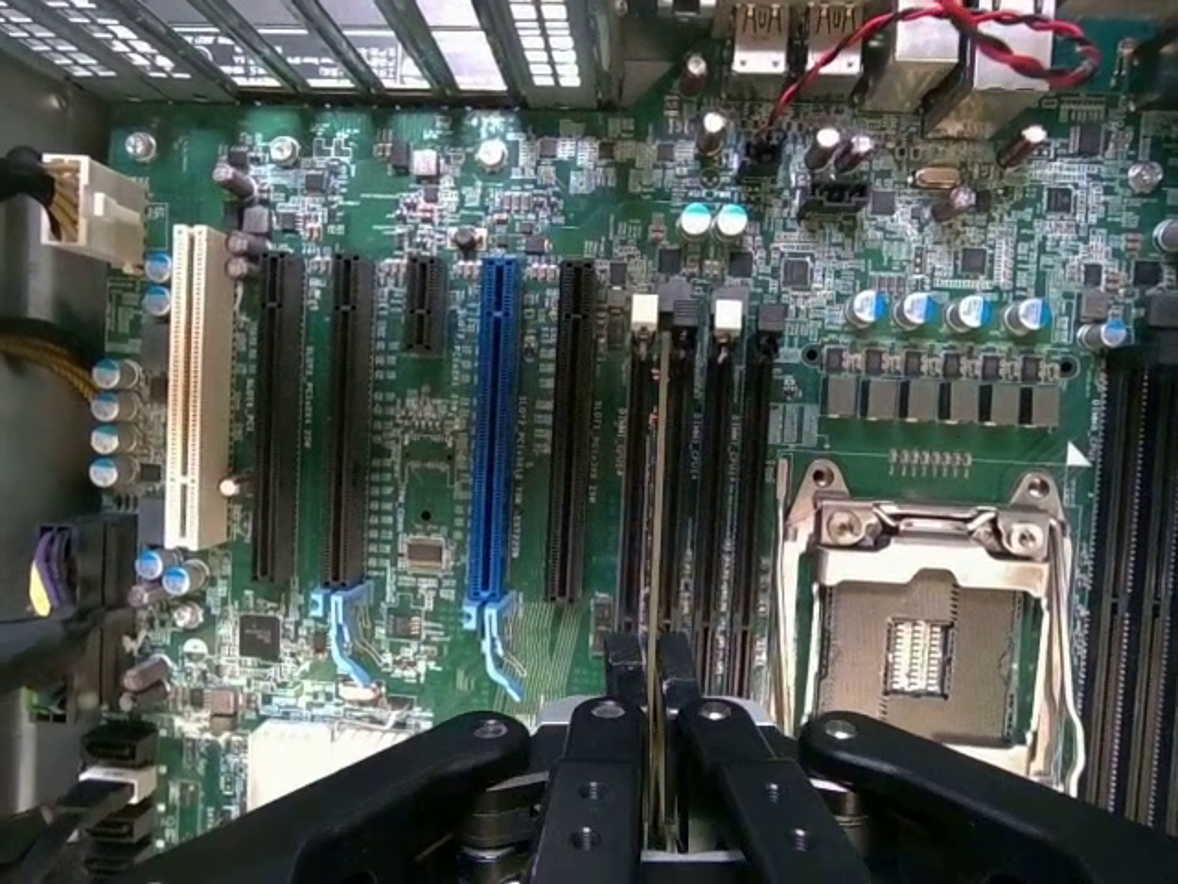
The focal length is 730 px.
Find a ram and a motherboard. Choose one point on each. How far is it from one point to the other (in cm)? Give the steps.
Ram: pixel (648, 535), depth ≈ 19.4 cm
Motherboard: pixel (426, 463), depth ≈ 20.1 cm
Difference in the image plane ≈ 6.4 cm
Depth difference = 20.1 - 19.4 = 0.7 cm
Distance = √(difference in the image plane² + depth difference²) = √(6.4² + 0.7²) = 6.4 cm
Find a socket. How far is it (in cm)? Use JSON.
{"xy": [921, 636], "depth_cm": 19.2}
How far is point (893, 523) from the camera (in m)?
0.188
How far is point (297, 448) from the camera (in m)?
0.201
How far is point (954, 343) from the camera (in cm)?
19.0
